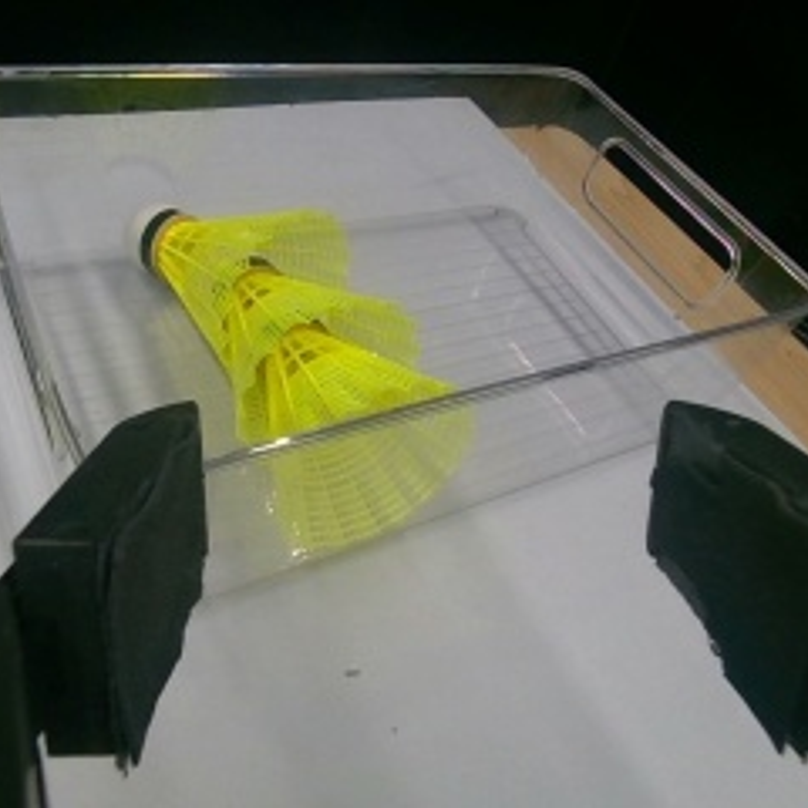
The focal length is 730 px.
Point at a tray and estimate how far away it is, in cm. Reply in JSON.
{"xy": [590, 287], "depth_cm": 36.5}
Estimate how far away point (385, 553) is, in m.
0.24
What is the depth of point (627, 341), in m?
0.34
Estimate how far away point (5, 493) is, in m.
0.22
